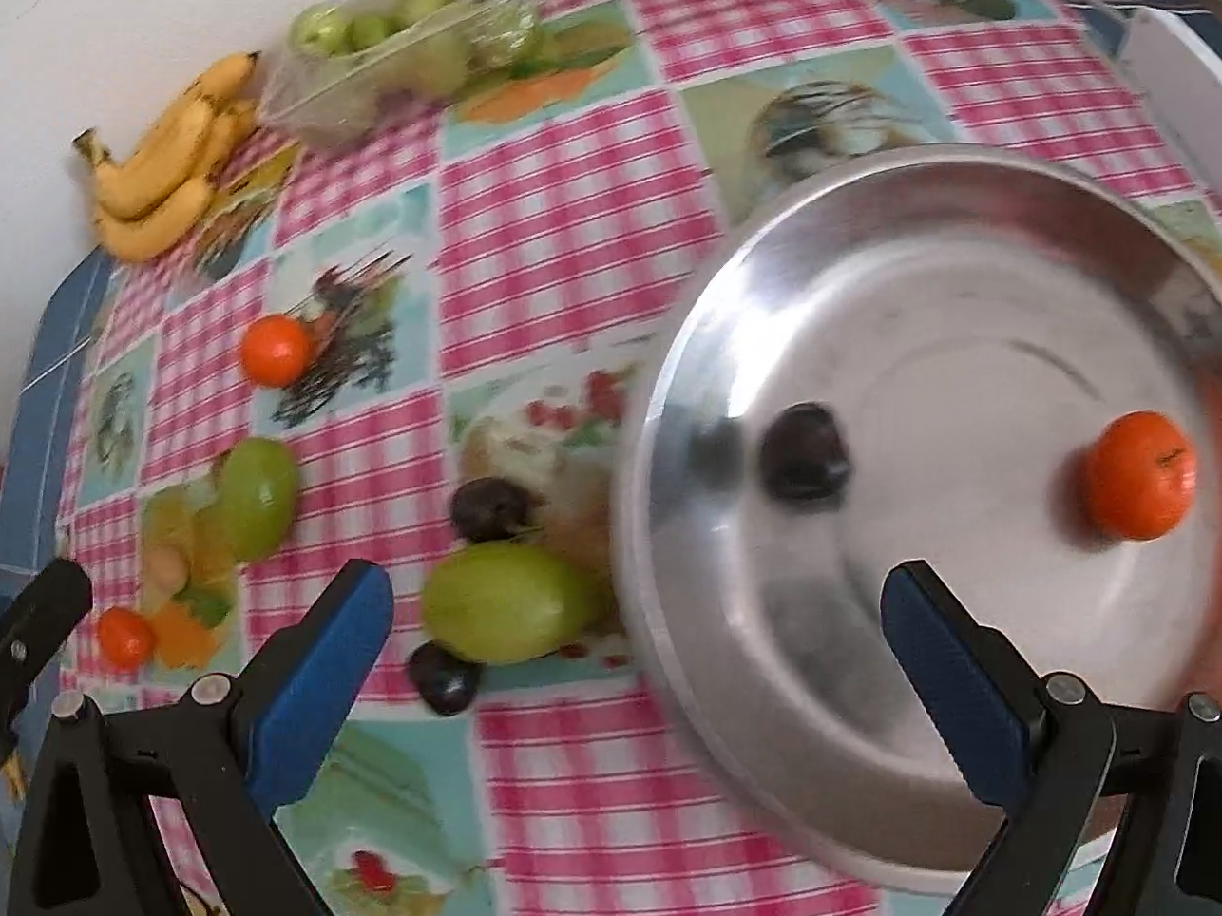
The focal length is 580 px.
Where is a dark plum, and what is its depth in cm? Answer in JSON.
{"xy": [806, 453], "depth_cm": 15.9}
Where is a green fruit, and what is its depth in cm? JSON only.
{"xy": [511, 602], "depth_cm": 15.5}
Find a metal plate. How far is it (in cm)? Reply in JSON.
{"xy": [921, 173], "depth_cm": 17.2}
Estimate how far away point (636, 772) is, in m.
0.156
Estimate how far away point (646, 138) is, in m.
0.245
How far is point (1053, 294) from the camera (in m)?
0.171
